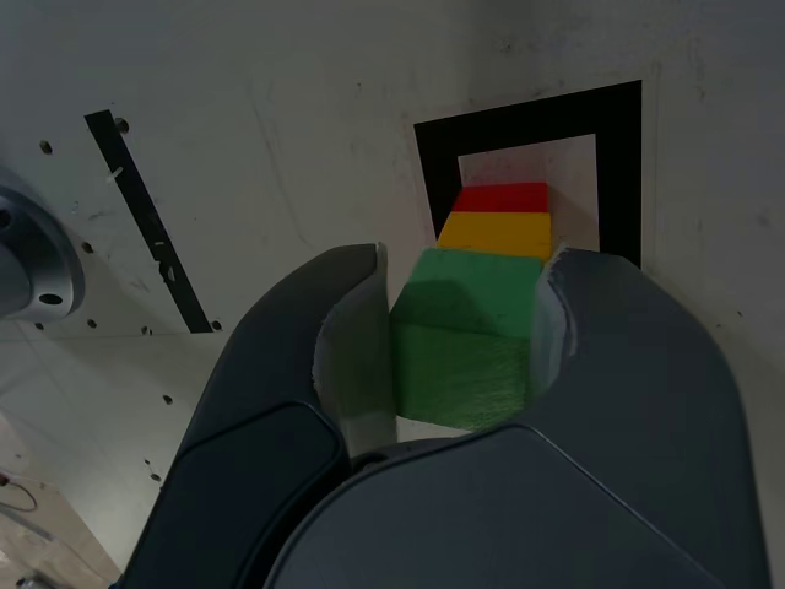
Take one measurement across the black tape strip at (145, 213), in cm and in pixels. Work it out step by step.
Actual span ≈ 14.9 cm
Endpoints: (97, 113), (203, 332)
Span in the image = √((203 − 97)² + (332 − 113)²) = 243 px
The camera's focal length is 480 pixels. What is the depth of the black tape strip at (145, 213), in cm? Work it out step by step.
Depth = focal length × actual span ÷ span in the image = 480 × 14.9 ÷ 243 = 29.4 cm
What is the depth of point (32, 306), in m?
0.34
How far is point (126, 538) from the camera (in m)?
0.53
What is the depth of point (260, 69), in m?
0.23
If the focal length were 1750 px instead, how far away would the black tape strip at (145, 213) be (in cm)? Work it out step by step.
Depth = focal length × actual span ÷ span in the image = 1750 × 14.9 ÷ 243 = 107.3 cm
